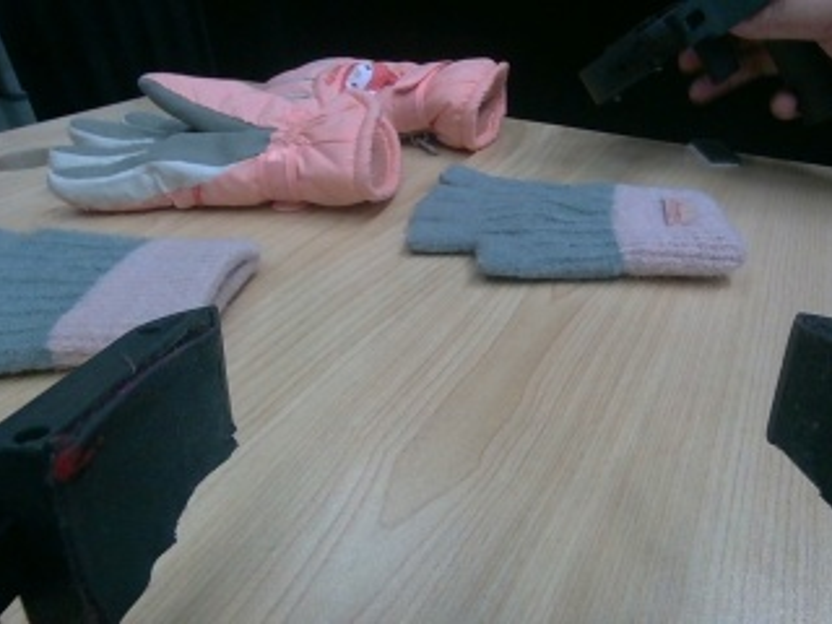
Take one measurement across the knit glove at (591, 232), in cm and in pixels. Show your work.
Physical size ~ 15.9 cm
Opposite edges: (414, 214), (745, 249)
Apparent size = sqrt((745 - 414)**2 + (249 - 214)**2) = 333 px
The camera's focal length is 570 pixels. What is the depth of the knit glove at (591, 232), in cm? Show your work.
Distance = focal length * physical size / apparent size = 570 * 15.9 / 333 = 27.2 cm
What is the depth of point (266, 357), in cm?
21.1
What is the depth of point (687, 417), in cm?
18.4
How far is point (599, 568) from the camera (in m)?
0.141
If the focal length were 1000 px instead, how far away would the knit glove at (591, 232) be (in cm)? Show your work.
Distance = focal length * physical size / apparent size = 1000 * 15.9 / 333 = 47.7 cm
